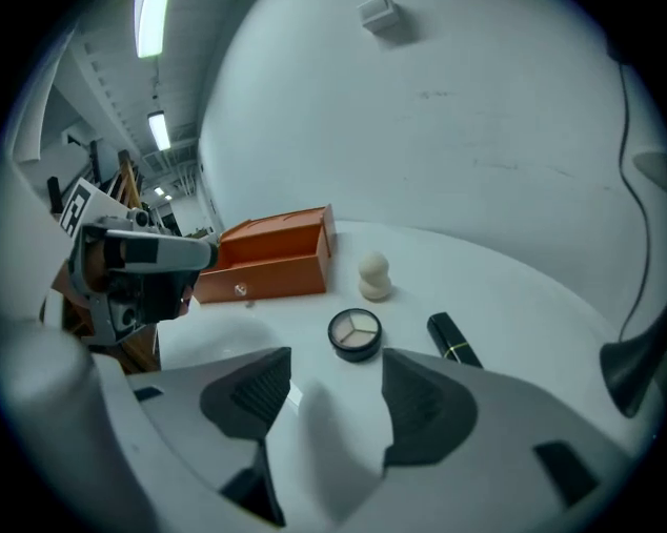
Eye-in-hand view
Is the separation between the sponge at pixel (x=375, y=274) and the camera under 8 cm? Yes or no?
No
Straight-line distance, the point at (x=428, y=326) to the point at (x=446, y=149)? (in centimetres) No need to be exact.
34
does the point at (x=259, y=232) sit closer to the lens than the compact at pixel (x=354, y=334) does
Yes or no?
No
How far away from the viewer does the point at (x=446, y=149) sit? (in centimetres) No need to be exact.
24
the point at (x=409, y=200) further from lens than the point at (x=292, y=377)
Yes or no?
Yes
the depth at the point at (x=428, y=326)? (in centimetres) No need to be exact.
13
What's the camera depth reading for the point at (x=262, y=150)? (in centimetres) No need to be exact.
70
